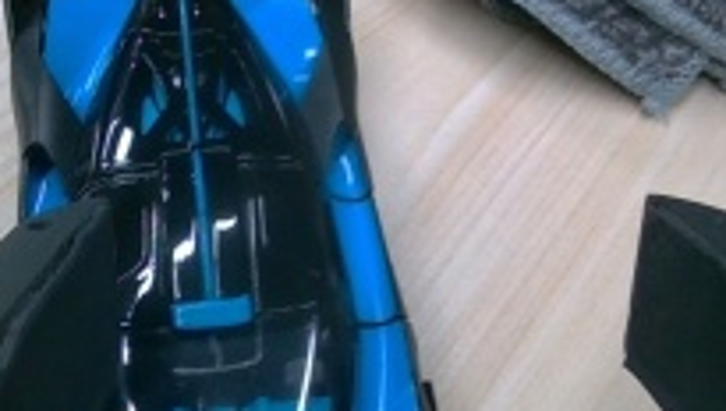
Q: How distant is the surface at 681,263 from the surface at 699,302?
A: 0.5 centimeters.
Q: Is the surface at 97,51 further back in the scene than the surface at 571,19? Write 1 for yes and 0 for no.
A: 0
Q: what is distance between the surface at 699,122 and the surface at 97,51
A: 14.1 centimeters.
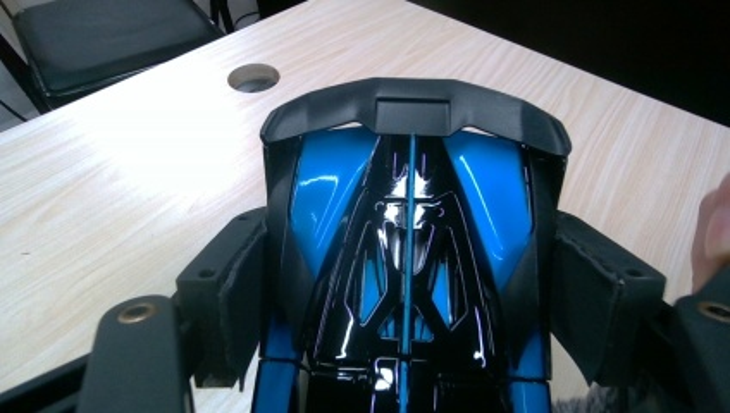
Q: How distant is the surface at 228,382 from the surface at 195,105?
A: 31.4 centimeters.
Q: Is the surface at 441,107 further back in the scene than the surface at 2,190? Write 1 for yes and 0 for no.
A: 0
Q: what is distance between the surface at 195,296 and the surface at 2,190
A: 30.2 centimeters.
